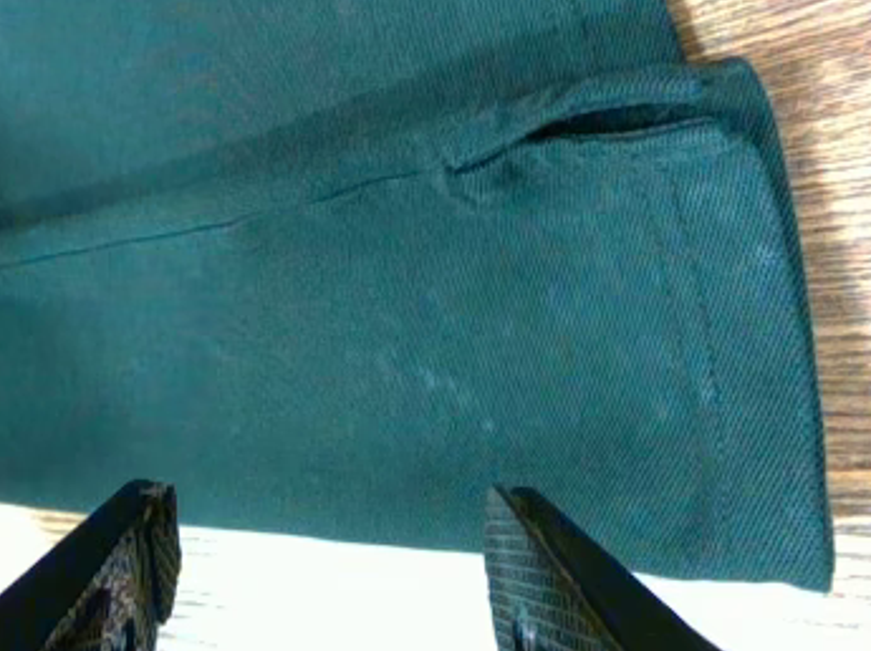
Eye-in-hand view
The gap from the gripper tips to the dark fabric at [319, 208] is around 109 millimetres.
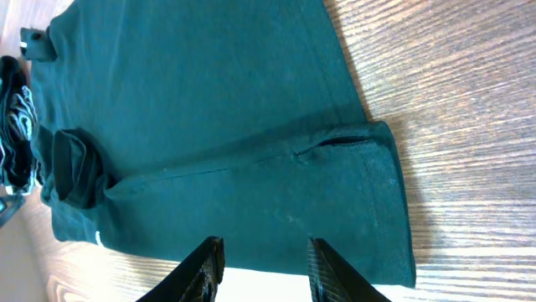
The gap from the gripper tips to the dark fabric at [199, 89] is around 170 millimetres.
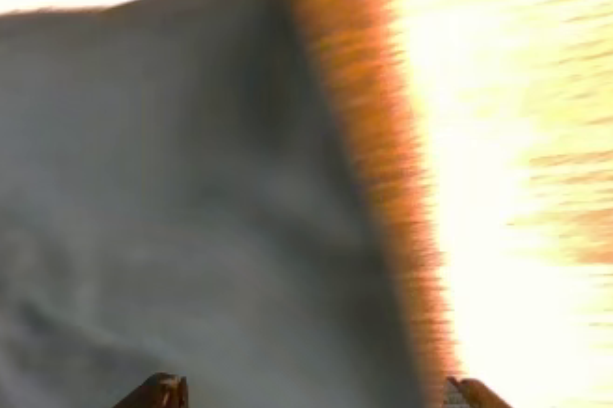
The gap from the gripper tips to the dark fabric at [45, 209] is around 147 millimetres.
